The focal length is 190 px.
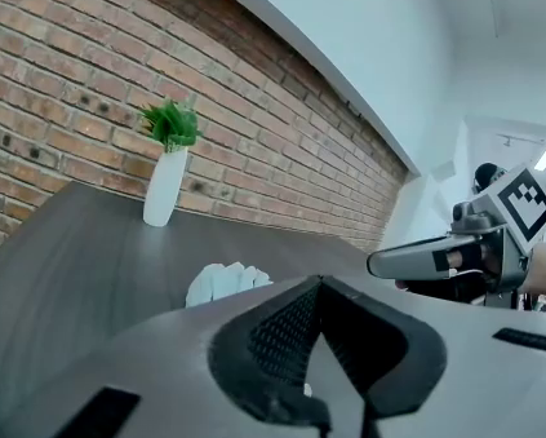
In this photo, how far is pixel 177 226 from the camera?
0.532m

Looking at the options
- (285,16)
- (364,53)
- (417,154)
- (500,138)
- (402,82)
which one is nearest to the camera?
(285,16)

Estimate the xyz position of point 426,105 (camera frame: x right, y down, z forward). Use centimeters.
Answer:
(112.3, -83.4, 99.6)

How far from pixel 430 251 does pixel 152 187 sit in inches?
20.80

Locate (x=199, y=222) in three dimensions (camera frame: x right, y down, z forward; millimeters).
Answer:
(-228, 15, 617)

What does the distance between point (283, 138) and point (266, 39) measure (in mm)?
378

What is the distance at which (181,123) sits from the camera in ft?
1.306

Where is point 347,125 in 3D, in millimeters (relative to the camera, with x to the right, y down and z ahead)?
(370, -474, 864)

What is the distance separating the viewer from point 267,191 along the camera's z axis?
0.786 m

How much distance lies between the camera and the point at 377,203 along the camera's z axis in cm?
129.3

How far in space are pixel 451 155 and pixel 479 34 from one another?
1.575 metres

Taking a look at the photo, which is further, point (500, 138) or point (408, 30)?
point (500, 138)

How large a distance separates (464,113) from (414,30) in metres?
0.959

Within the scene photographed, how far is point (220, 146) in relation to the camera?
2.048ft

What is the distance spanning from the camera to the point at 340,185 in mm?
996

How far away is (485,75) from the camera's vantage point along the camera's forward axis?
31.67 inches

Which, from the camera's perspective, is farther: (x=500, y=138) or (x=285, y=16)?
(x=500, y=138)

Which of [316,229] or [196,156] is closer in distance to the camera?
[196,156]

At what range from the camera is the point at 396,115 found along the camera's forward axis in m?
0.836

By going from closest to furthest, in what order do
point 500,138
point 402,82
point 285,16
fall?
point 285,16
point 402,82
point 500,138

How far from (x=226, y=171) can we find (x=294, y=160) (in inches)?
11.42

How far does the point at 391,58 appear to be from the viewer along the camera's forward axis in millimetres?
655

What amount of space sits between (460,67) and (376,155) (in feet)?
5.230
